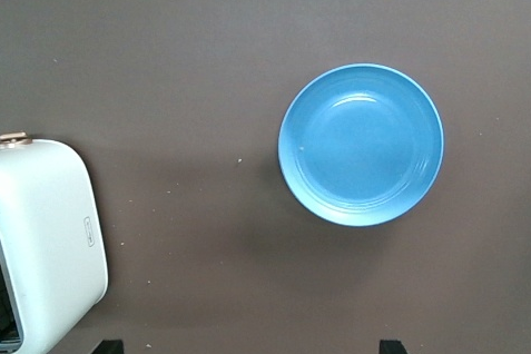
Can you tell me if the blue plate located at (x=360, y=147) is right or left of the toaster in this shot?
right
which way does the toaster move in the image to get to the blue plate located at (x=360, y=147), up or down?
up
